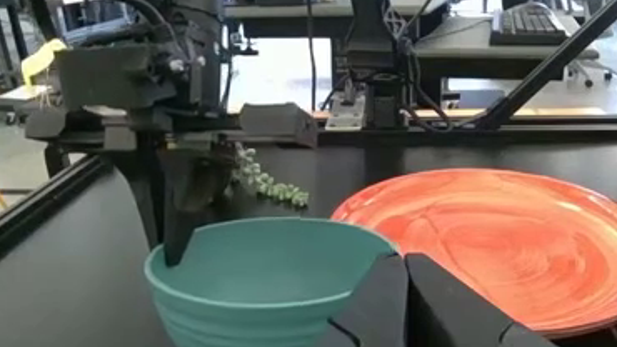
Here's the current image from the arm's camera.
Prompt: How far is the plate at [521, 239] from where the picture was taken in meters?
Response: 0.456m

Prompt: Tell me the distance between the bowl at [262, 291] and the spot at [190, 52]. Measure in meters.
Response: 0.159m

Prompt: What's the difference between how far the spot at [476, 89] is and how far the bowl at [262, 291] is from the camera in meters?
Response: 0.712m

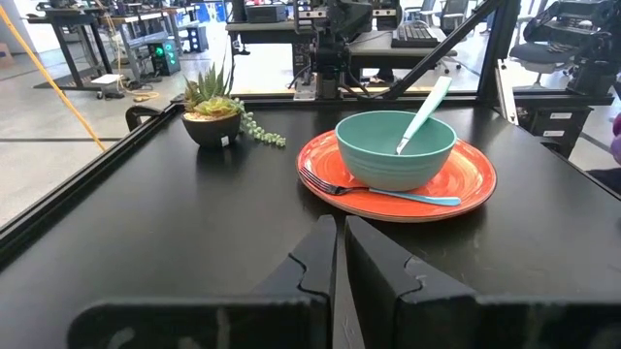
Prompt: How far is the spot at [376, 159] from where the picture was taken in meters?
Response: 0.360m

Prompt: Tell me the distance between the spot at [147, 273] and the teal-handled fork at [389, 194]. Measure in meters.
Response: 0.290m

